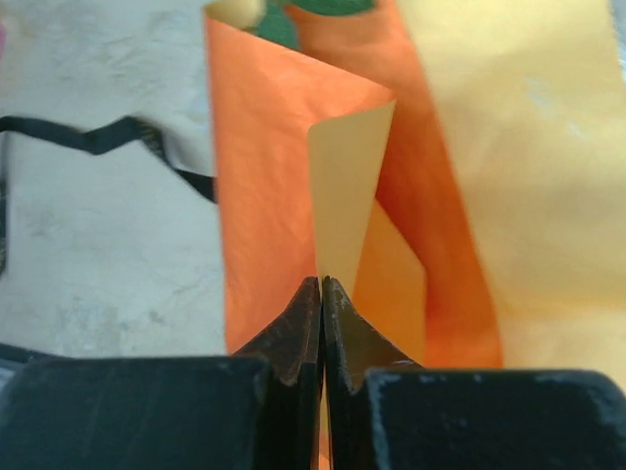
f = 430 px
Could you estimate how far pixel (417, 74) is from the camera, in cm?

27.1 centimetres.

Could you estimate how far pixel (483, 271) is from the camera, in cm?

26.9 centimetres.

Could you estimate how far pixel (574, 160) is from the camera, in cm?

23.7 centimetres.

Could you estimate how far pixel (211, 218) is from the camera, in cm?

38.3 centimetres.

Could you estimate how far pixel (181, 107) is from the camera, in cm?

38.0 centimetres.

Could you estimate how far pixel (5, 416) is from the camera, in cm?

3.2 centimetres.

how far is pixel (574, 160) from pixel (483, 271) in real life
Give it in cm.

8.3 centimetres.

how far away is pixel (384, 90) from the camera in this shot
Give it in cm.

25.9 centimetres.

